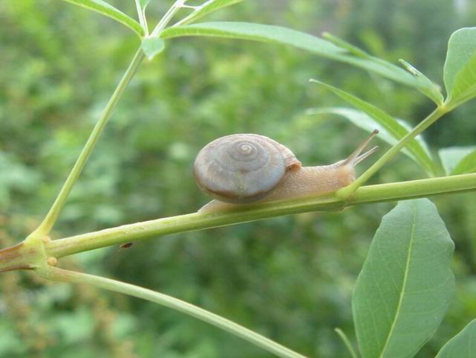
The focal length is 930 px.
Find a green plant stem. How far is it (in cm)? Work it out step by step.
Location: (87, 149)
Edge pixels: (39, 236), (140, 50)
Apparent size = sqrt((140 - 39)^2 + (236 - 50)^2) = 212 px
True size ≈ 3.6 cm
Distance = focal length * true size / apparent size = 930 * 3.6 / 212 = 15.8 cm
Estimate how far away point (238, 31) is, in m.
0.145
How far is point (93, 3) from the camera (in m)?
0.153
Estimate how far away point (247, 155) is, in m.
0.166
